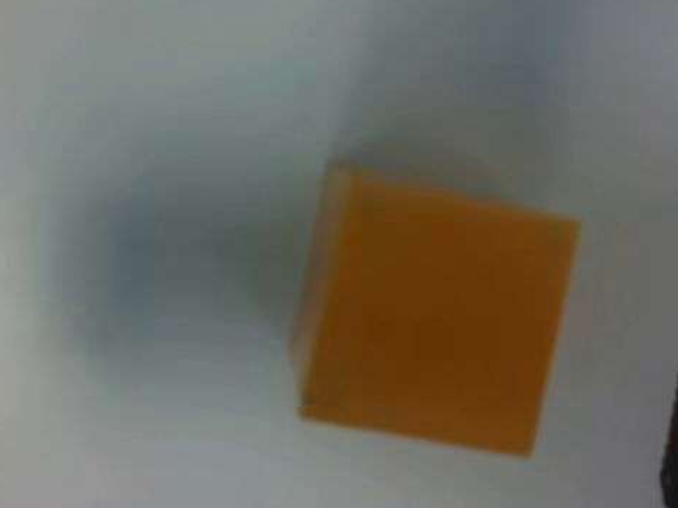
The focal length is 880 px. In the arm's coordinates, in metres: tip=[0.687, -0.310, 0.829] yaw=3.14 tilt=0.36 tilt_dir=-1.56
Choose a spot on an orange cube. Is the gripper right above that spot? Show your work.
Orange cube: pixel (437, 316)
Spot straight below the gripper: (274, 327)
Gap right in the image ≈ 0.025 m
Gap up in the image ≈ 0.010 m
Image right, in the arm's axes = (cos(yaw), sin(yaw)) = (cos(3.14), sin(3.14)) = (-1.000, 0.002)
Image up, in the arm's axes = (-sin(yaw), cos(yaw)) = (-0.002, -1.000)
Move = gap right × image right + gap up × image up = 0.025 × (-1.000, 0.002) + 0.010 × (-0.002, -1.000) = (-0.025, -0.010) m
Target = tip + move = (0.687, -0.310) + (-0.025, -0.010) = (0.662, -0.320) m
Length of the move = √((-0.025)² + (-0.010)²) = 0.027 m
Lined up (within 0.02 m)? 0.027 ≥ 0.02, so no
